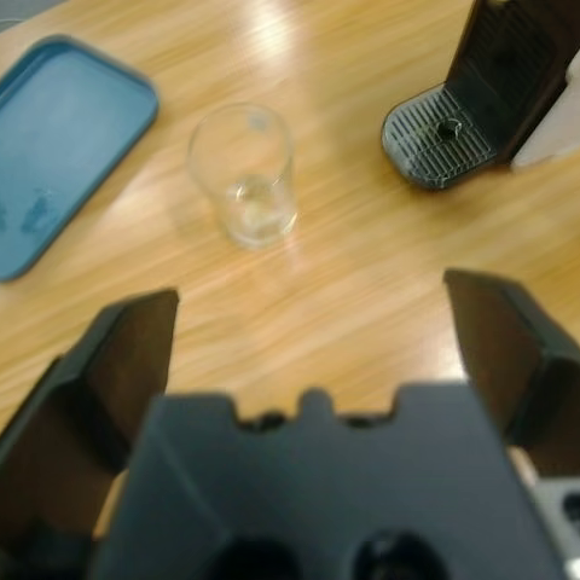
How far is the blue tray at (39,144) to the drip tray at (433,141)?
distance from the blue tray at (39,144) to the drip tray at (433,141) is roughly 370 mm

I'm wondering whether the drip tray at (433,141) is less wide than 47 mm.
No

